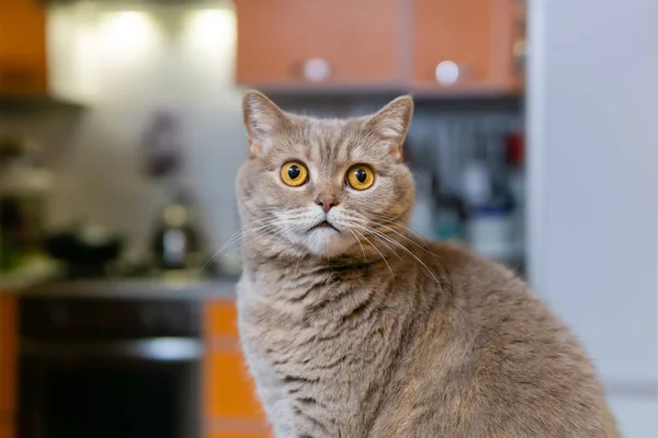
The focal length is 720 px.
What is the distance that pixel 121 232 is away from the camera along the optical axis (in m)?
2.75

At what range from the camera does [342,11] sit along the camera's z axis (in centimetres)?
231

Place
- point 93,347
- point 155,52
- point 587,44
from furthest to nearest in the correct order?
1. point 155,52
2. point 93,347
3. point 587,44

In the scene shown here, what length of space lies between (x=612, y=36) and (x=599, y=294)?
0.53 metres

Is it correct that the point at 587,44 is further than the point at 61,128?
No

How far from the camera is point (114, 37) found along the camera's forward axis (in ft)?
8.92

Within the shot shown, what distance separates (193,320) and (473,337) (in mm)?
1445

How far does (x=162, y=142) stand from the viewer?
274cm

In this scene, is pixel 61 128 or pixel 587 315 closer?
pixel 587 315

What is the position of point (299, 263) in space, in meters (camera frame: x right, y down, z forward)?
(-0.04, 0.06, 0.96)

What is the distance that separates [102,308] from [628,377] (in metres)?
1.51

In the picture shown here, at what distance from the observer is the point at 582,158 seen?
150 centimetres

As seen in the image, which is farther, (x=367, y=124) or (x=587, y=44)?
(x=587, y=44)

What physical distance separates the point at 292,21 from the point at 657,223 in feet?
4.43

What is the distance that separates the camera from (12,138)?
2.75 meters

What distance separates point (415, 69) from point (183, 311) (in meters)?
1.05

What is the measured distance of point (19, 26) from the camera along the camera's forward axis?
2.46 meters

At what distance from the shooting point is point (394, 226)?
954 mm

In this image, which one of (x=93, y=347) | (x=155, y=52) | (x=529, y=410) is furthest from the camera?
(x=155, y=52)

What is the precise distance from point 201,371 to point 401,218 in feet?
4.59

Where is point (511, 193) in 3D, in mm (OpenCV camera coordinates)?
(642, -91, 2516)

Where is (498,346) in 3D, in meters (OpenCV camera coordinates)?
(0.21, 0.16, 0.87)

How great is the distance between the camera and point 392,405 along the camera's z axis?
2.85 ft
